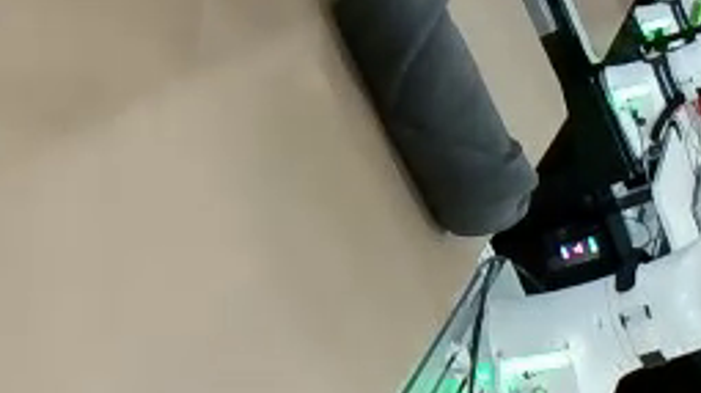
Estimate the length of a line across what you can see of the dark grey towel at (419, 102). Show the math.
Physical size: about 7.6 cm
Edge pixels: (384, 120), (481, 73)
Apparent size = sqrt((481 - 384)^2 + (120 - 73)^2) = 108 px
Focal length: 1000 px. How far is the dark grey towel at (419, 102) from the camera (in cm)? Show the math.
Depth = focal length * physical size / apparent size = 1000 * 7.6 / 108 = 70.4 cm
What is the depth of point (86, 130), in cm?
43.1
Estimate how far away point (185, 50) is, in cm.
51.8
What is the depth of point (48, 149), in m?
0.405
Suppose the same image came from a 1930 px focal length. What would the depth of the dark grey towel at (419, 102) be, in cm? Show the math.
Depth = focal length * physical size / apparent size = 1930 * 7.6 / 108 = 135.8 cm
